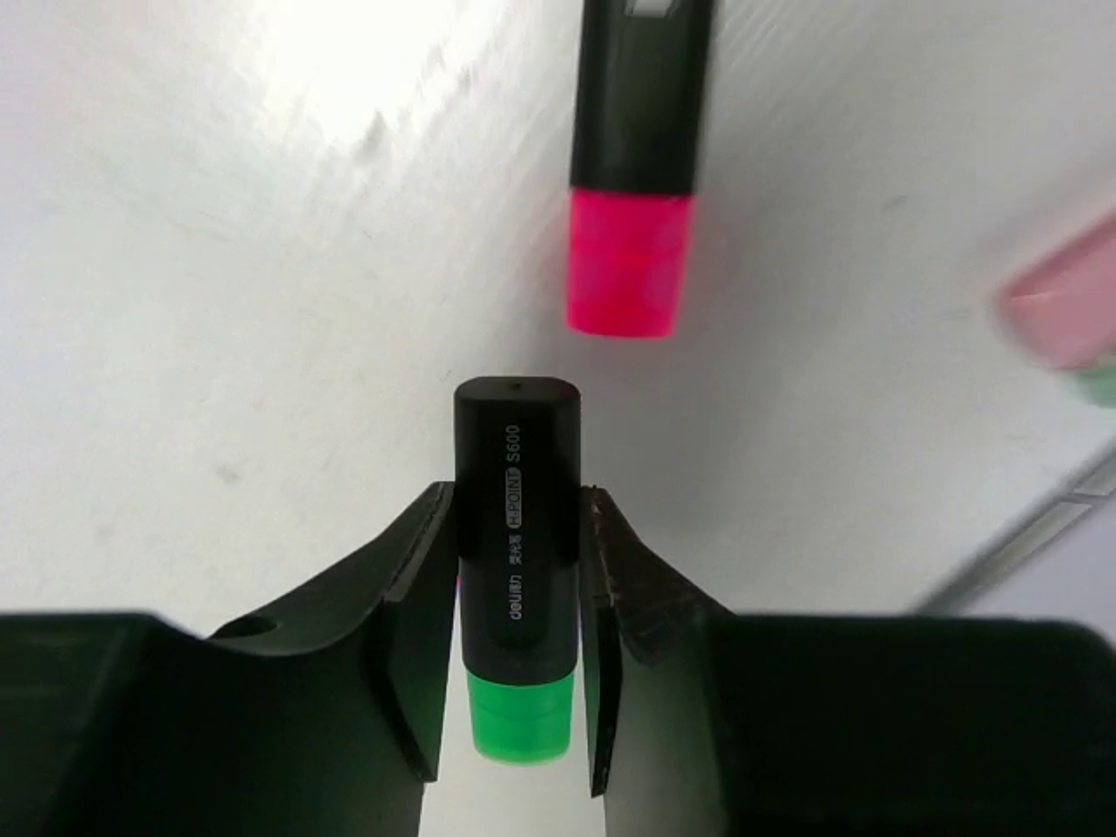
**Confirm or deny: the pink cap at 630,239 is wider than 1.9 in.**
no

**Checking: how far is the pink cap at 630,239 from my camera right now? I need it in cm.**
~15.4 cm

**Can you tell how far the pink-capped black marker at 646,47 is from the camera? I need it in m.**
~0.138 m

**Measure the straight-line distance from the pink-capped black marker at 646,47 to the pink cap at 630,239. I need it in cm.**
~3.8 cm

